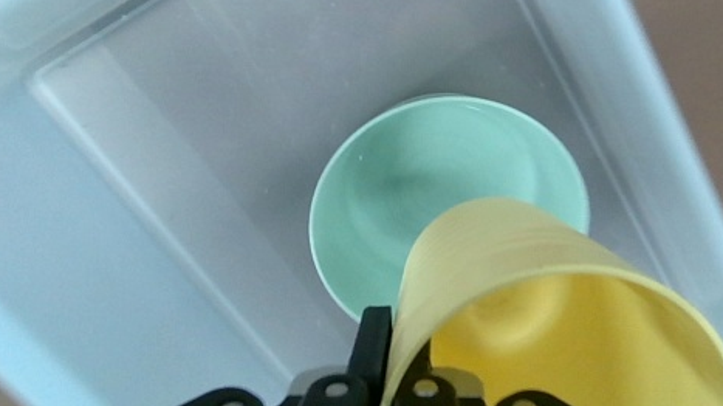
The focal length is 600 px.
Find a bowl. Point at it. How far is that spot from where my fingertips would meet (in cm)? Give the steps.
Where the fingertips would meet: at (395, 342), depth ~ 16.4 cm
Bowl: at (431, 186), depth ~ 30.2 cm
Forward = object depth - fingertip depth = 30.2 - 16.4 = 13.8 cm
Right of the fingertips ~ 0.9 cm
Down from the fingertips ~ -2.6 cm
Straight-line distance = sqrt(forward**2 + right**2 + down**2) = sqrt(13.8**2 + 0.9**2 + (-2.6)**2) = 14.1 cm
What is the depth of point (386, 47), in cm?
27.7
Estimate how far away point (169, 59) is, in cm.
27.2
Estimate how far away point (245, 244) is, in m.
0.30
